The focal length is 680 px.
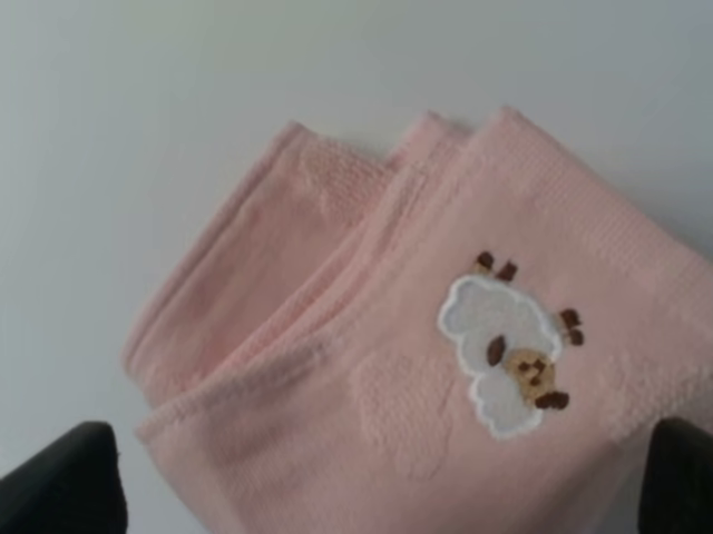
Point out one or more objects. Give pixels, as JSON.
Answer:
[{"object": "pink towel", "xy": [369, 368]}]

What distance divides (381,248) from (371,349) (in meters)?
0.027

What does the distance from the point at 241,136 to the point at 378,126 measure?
0.138 feet

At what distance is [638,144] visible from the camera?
0.189 metres

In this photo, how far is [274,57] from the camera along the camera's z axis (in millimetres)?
205

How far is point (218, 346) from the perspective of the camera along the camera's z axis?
201 millimetres

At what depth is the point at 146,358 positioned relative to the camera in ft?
0.670

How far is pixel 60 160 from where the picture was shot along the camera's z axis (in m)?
0.217

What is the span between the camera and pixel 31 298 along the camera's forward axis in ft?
0.724

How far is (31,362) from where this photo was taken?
22.1 centimetres

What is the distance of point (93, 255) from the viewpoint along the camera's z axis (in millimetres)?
217

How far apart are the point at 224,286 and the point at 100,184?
54mm

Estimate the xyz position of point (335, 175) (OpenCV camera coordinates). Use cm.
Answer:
(-0.7, -2.7, 19.5)

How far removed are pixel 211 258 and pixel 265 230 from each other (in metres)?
0.018

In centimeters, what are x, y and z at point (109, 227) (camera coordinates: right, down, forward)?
(-7.9, -1.3, 21.5)
